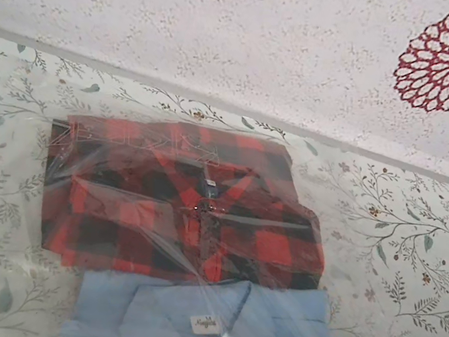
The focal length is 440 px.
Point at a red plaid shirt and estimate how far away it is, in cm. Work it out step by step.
Position in the image: (169, 200)
Edges: (44, 191), (311, 211)
Size in the image = sqrt((311 - 44)**2 + (211 - 191)**2) = 268 px
Real size ~ 32.0 cm
Depth = focal length * real size / size in the image = 440 * 32.0 / 268 = 52.5 cm
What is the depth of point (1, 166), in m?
0.477
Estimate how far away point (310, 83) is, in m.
0.651
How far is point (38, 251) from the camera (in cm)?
43.9
